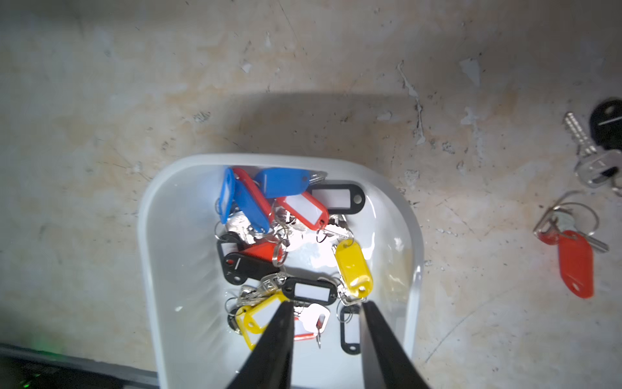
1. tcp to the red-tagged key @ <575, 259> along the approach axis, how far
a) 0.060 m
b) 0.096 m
a
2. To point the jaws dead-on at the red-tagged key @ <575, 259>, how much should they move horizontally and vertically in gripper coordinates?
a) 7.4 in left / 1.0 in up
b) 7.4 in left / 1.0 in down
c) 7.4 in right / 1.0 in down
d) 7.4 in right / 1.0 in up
c
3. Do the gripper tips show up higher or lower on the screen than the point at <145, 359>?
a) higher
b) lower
a
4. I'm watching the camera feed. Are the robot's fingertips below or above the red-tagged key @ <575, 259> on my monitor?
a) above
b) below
b
